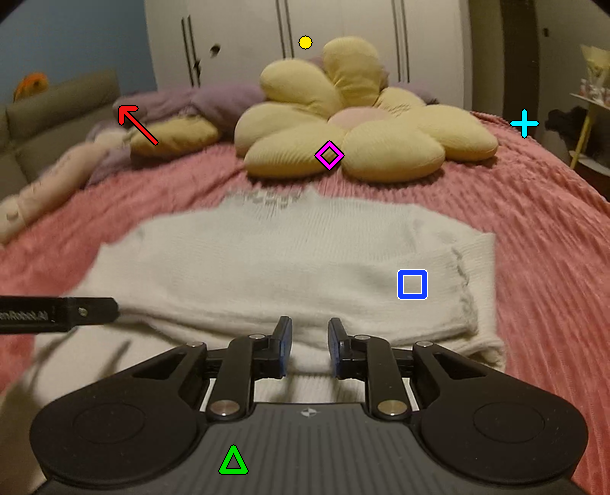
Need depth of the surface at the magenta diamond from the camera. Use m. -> 0.410 meters from the camera.
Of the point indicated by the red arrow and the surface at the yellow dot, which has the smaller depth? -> Looks like the point indicated by the red arrow.
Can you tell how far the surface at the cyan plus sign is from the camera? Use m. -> 2.251 meters or so.
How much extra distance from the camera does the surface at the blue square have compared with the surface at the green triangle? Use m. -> by 0.162 meters
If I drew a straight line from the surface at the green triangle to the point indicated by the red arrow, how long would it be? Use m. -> It's about 1.276 meters.
